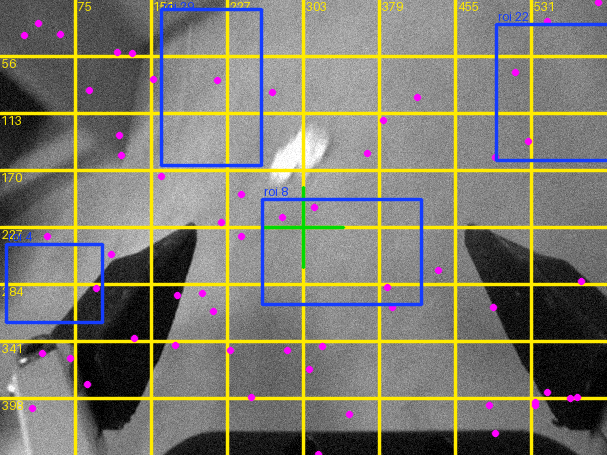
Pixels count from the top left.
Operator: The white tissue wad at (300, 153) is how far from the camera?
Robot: I'd say 24.4 inches.
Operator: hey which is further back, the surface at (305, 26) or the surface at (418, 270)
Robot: My answer is the surface at (305, 26).
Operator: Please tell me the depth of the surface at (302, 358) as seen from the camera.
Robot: About 19.0 inches.
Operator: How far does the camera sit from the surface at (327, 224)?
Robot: 21.7 inches.
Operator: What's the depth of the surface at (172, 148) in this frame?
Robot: About 31.9 inches from the camera.
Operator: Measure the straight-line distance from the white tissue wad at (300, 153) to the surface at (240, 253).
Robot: Best guess: 7.5 inches.
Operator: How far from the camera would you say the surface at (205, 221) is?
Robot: Looks like 26.4 inches.
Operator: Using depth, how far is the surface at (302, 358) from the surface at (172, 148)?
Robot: Straight line: 22.3 inches.
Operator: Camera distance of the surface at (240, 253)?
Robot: It's about 23.8 inches away.
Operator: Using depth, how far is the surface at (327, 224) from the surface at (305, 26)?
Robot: 16.8 inches
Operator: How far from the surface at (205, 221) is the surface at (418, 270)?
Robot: About 17.4 inches apart.
